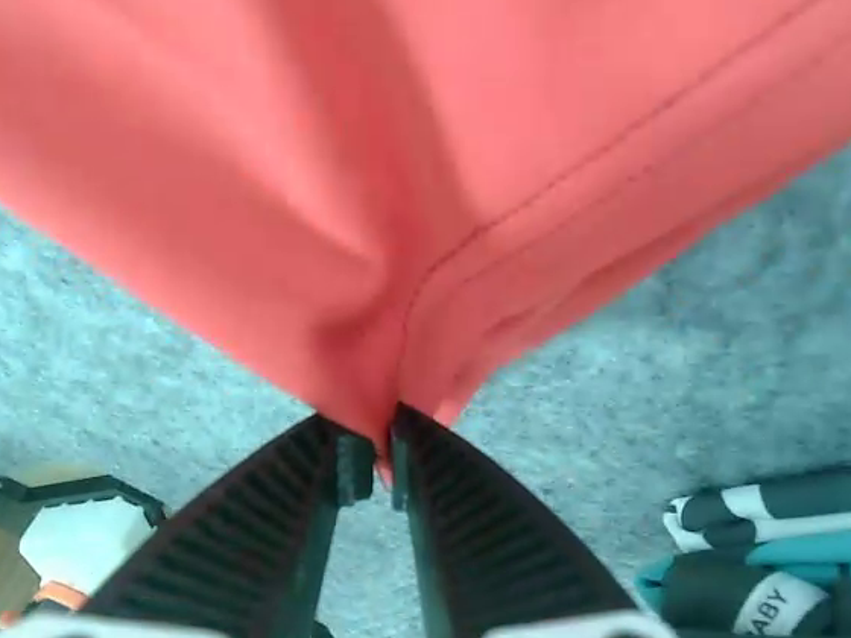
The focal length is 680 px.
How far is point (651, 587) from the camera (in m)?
0.16
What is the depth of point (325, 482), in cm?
10.9
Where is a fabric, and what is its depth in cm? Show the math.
Location: (850, 497)
Opposite edges: (777, 478), (784, 537)
Span in pixels = sqrt((784 - 777)^2 + (537 - 478)^2) = 59 px
Actual span ≈ 1.2 cm
Depth = focal length * actual span / span in pixels = 680 * 1.2 / 59 = 13.8 cm
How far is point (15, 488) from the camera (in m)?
0.26
